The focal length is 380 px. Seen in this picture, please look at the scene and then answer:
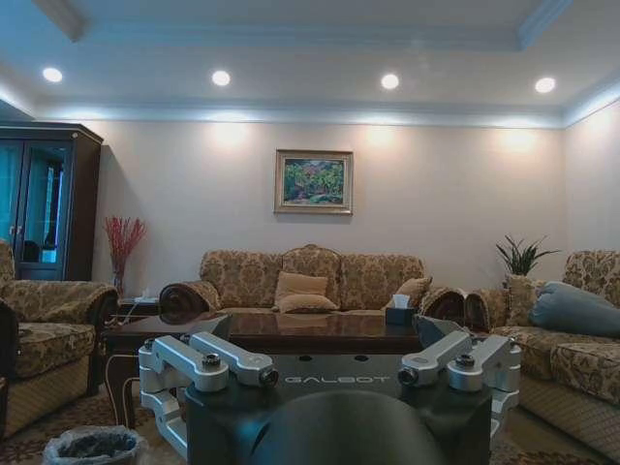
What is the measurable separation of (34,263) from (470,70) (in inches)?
169.33

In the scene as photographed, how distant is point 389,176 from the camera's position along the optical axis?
3.953 metres

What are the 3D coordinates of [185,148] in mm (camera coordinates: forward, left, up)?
(3980, 1261, 904)

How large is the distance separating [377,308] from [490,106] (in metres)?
2.486

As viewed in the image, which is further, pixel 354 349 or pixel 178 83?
pixel 178 83

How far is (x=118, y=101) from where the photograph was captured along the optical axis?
4.003 meters

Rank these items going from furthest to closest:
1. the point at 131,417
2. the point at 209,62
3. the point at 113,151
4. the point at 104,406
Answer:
the point at 113,151, the point at 209,62, the point at 104,406, the point at 131,417

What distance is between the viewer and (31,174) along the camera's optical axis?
3497mm

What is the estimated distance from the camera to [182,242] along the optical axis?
3.862 m

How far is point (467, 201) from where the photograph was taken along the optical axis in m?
3.924

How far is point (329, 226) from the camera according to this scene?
389.6 centimetres

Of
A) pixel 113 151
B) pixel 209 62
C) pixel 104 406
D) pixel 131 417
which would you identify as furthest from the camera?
pixel 113 151

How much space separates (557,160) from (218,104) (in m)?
3.641

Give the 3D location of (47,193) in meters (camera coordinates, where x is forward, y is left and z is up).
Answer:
(3.553, 2.435, 0.391)

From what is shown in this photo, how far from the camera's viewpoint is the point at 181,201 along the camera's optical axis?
12.845 ft

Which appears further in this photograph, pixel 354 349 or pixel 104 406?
pixel 104 406

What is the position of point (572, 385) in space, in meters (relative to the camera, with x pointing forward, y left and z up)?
(1.705, -1.211, -0.685)

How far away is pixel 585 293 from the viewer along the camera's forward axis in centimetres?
211.9

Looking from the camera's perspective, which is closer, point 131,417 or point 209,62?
point 131,417

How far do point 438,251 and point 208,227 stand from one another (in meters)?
2.356

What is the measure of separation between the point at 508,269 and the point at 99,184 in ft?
14.070

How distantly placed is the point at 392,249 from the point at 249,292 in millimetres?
1502

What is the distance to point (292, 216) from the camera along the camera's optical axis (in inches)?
153.79
